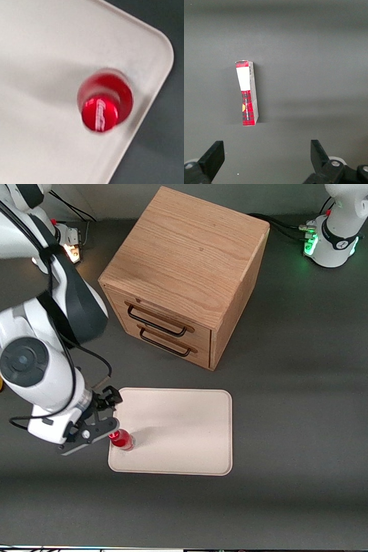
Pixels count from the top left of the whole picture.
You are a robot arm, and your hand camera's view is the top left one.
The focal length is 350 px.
| estimated 3D distance, pixel (x=138, y=82) to the bottle at (x=106, y=103) | 0.180 m |
| distance between pixel (x=101, y=126) and pixel (x=45, y=106) | 0.189 m |
| depth order pixel (x=49, y=81) vs the bottle at (x=106, y=103) - farther | pixel (x=49, y=81) |
| pixel (x=122, y=4) camera range | 0.419 m |
| camera depth of pixel (x=23, y=138) | 0.442 m |
